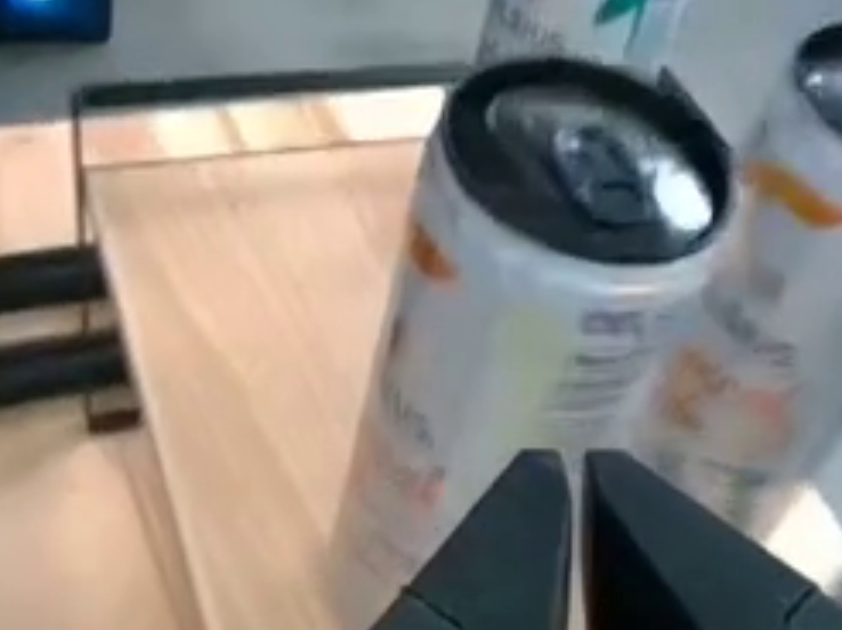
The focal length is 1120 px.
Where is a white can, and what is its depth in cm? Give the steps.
Location: (573, 172)
Opposite edges: (391, 299), (650, 364)
Size in the image = sqrt((650 - 391)^2 + (364 - 299)^2) = 267 px
True size ≈ 5.0 cm
Distance from the camera = focal length * true size / size in the image = 1120 * 5.0 / 267 = 21.0 cm
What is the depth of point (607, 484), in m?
0.097
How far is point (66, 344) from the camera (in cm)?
49.2
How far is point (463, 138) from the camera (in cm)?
19.6
